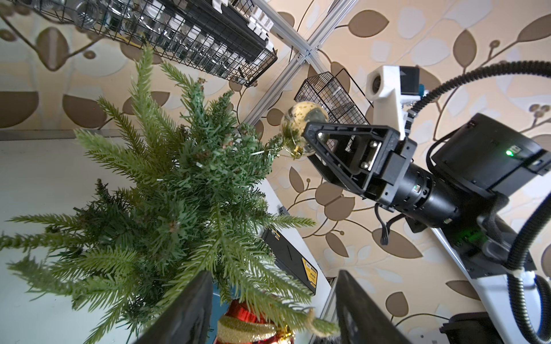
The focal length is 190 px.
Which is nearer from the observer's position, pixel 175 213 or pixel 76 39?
pixel 175 213

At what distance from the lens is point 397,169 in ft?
0.640

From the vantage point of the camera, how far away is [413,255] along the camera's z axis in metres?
0.635

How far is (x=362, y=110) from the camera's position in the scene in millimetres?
634

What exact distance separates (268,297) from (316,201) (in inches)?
26.79

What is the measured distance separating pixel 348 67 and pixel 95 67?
66.7 cm

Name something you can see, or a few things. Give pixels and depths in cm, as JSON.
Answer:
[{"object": "shiny gold ornament", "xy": [299, 123], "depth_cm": 21.0}]

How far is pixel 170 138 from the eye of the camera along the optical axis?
0.189m

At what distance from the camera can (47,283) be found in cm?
12.8

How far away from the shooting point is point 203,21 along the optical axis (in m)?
0.256

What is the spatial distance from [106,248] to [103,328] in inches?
2.91

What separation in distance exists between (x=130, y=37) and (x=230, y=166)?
0.680 ft

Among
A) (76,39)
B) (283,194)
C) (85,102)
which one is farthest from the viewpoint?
(283,194)

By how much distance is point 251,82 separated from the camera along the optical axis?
39.4cm

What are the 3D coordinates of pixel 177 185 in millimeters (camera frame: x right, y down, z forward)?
(-83, 11, 162)

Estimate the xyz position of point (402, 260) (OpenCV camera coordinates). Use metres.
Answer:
(0.436, 0.285, 0.658)

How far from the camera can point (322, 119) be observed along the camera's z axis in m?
0.217

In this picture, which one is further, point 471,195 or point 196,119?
point 471,195
